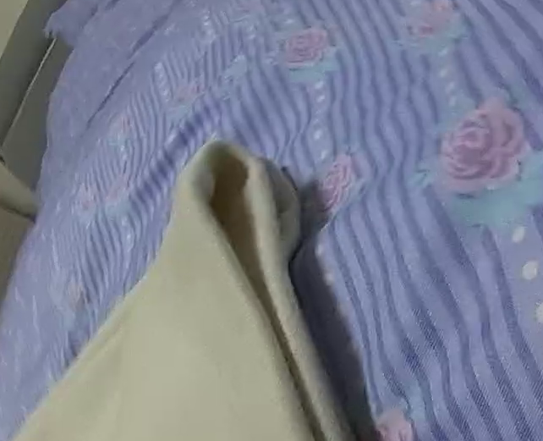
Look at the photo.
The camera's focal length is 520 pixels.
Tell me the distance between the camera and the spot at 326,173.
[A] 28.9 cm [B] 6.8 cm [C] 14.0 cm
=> [C] 14.0 cm
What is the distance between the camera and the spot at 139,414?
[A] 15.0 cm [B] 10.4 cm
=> [A] 15.0 cm
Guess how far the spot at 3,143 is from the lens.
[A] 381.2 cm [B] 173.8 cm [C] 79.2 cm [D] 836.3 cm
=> [B] 173.8 cm
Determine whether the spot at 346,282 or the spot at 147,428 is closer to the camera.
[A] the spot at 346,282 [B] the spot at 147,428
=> [A] the spot at 346,282
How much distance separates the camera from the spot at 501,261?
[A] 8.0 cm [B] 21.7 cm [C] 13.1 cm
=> [A] 8.0 cm
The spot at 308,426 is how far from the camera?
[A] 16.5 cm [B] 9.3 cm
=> [B] 9.3 cm
